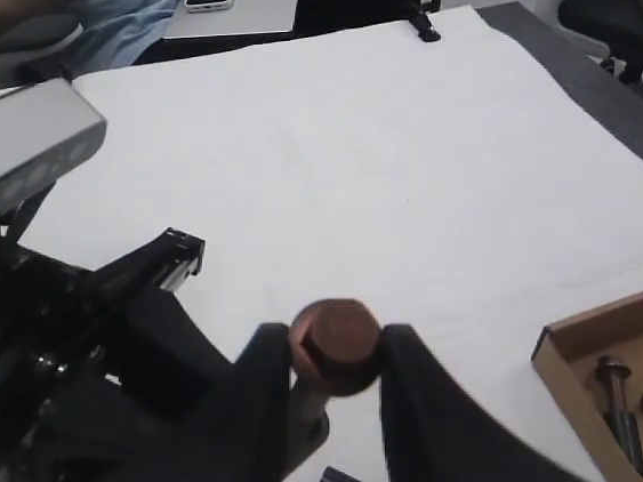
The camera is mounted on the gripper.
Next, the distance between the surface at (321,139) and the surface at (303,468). ~299 mm
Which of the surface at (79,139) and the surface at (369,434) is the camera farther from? the surface at (369,434)
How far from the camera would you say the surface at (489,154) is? ~508 mm
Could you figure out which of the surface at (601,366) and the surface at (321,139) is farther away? the surface at (321,139)
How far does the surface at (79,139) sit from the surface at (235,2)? ~884 mm
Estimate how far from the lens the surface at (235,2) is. ~979 mm
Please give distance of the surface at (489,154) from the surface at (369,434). ~285 mm
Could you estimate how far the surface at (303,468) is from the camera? ~332 mm
